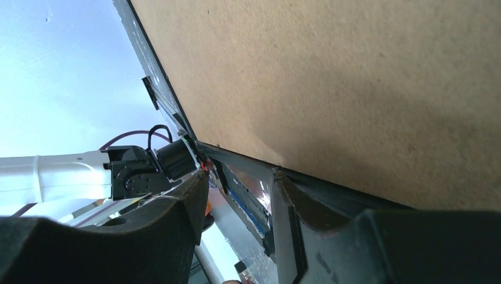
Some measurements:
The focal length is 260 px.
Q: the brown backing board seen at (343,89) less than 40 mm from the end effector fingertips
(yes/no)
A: no
